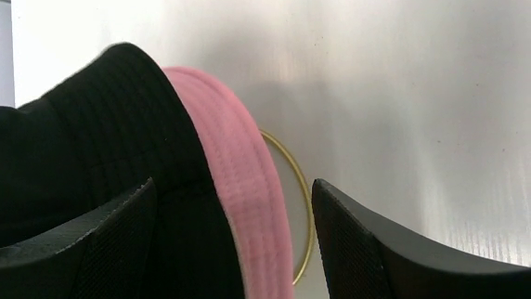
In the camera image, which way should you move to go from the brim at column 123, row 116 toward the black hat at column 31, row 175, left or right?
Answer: left
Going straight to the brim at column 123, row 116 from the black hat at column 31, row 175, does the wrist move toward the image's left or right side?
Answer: right
